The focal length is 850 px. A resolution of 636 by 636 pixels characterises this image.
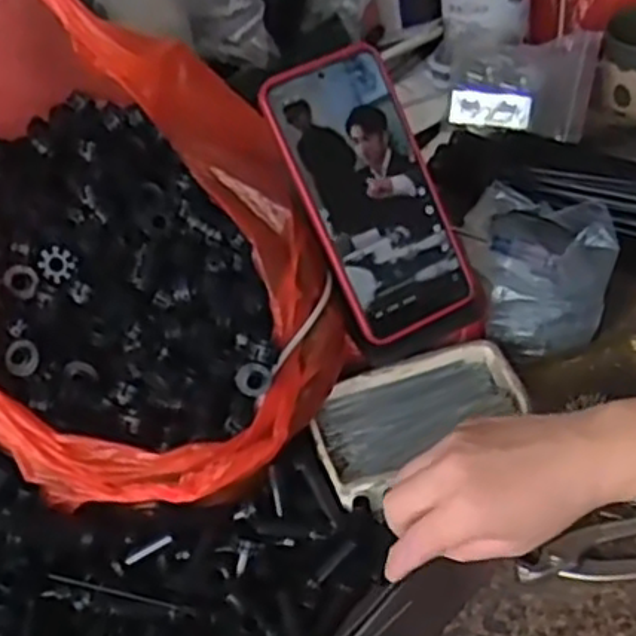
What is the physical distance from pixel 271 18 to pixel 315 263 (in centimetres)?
30.1

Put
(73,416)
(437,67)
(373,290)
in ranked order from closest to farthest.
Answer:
(73,416) → (373,290) → (437,67)

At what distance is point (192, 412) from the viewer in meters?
0.468

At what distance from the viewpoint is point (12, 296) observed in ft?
1.591

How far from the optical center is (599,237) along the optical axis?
56.1cm

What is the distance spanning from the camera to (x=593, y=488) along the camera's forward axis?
38.8cm

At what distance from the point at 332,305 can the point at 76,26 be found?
19.9 centimetres

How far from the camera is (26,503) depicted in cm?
43.9

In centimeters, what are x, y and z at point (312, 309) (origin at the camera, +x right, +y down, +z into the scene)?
(-0.2, -0.4, 51.7)

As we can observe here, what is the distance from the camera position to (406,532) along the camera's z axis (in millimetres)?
421

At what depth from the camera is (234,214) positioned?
1.644 ft

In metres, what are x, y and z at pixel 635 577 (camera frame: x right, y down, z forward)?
(0.172, 0.140, 0.432)

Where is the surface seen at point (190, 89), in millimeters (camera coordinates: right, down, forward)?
(-71, -130, 524)

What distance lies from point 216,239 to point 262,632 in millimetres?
222

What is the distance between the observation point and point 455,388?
53.5 centimetres

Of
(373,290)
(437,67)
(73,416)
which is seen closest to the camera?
(73,416)

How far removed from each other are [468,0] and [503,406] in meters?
0.482

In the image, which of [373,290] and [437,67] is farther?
[437,67]

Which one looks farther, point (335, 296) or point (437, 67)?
point (437, 67)

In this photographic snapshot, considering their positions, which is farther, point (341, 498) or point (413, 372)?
point (413, 372)

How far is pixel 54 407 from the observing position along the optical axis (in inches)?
17.97

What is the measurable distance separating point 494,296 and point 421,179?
0.302 ft

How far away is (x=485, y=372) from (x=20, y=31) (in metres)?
0.338
